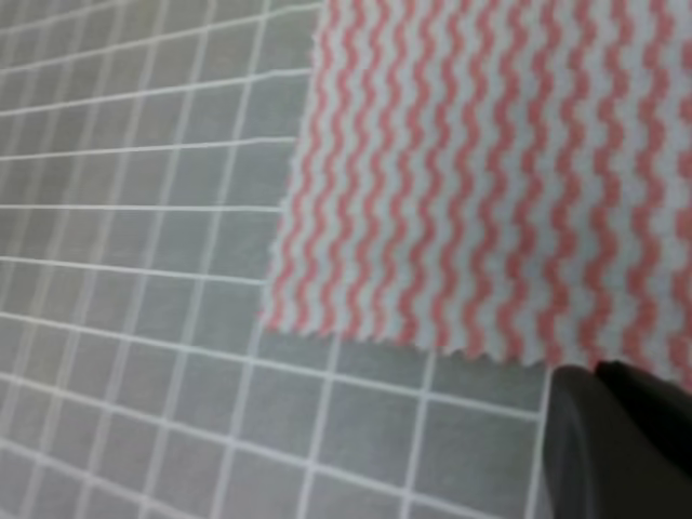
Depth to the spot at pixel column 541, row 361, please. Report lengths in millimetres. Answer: The spot at pixel column 541, row 361 sits about 240 mm away.
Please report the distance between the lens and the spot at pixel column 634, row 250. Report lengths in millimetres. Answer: Maybe 234 mm.
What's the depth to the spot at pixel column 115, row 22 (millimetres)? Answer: About 466 mm.
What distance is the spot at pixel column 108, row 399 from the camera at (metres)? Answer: It's about 0.364 m away.
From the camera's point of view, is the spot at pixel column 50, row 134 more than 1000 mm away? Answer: no
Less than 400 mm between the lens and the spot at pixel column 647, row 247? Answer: yes
